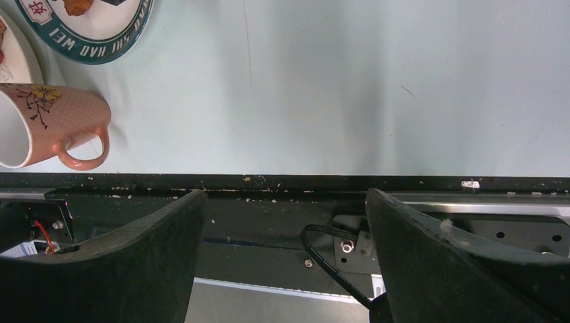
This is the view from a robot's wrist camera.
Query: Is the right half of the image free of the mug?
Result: Yes
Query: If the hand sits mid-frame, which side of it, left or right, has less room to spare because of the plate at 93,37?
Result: Left
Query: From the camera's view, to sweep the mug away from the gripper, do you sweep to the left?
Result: Yes
